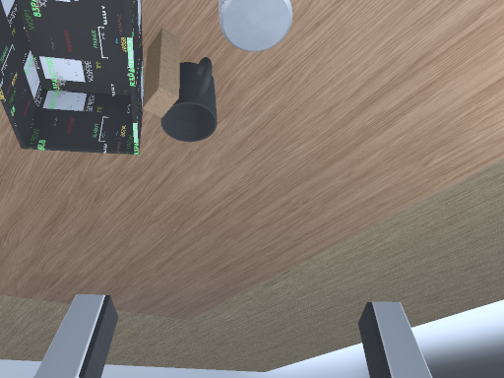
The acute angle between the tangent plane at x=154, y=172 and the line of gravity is 90 deg.
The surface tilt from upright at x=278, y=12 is 90 deg.
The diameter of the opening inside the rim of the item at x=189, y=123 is 6.8 cm.
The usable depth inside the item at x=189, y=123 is 7.7 cm.
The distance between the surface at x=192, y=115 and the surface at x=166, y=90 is 14.0 cm.
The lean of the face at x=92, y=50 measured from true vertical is 90 deg.
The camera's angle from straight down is 55 deg.
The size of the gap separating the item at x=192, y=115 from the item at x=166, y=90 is 1.4 cm.
